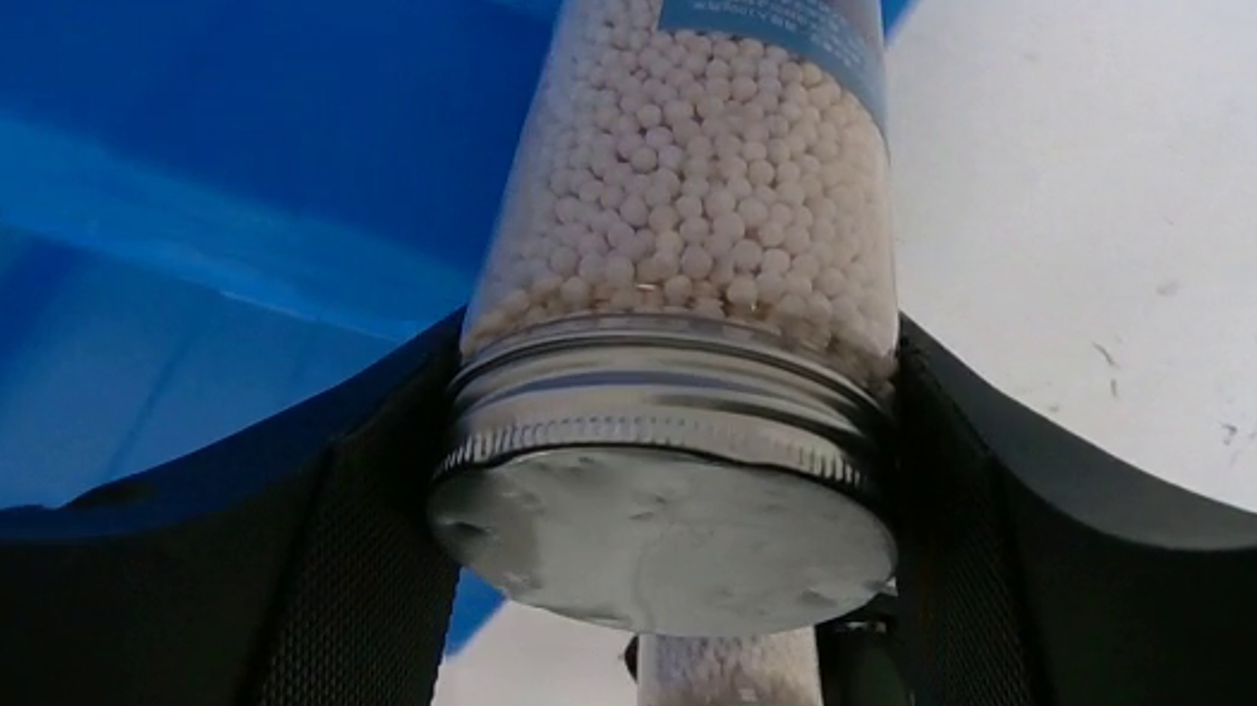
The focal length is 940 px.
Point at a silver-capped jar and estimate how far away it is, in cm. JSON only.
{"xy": [712, 111], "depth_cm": 12.6}
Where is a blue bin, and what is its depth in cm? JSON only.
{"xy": [173, 111], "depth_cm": 18.8}
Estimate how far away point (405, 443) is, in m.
0.11
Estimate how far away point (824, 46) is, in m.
0.14
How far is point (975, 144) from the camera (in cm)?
31.0
